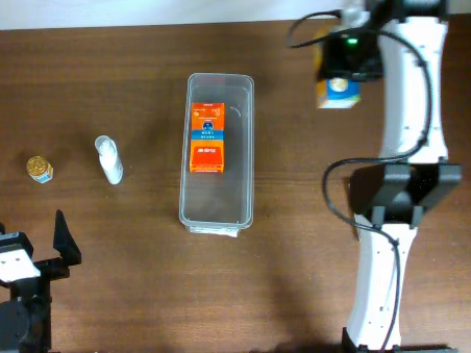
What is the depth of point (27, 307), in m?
0.605
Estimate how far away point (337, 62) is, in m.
0.751
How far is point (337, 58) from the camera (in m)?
0.753
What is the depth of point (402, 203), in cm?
61.9
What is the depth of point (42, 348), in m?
0.662
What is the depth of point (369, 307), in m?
0.666
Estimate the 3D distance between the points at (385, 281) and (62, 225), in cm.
48.6
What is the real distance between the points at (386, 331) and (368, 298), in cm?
5.5
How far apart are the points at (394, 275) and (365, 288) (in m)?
0.048
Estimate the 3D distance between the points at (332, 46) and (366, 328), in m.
0.429
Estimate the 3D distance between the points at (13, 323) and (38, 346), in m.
0.069
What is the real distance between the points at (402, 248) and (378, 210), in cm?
6.7
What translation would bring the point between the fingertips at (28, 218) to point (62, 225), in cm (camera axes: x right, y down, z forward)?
5.6, 1.1, -0.9
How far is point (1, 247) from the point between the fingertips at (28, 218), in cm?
6.3
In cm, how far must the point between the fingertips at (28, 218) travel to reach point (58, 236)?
8.6
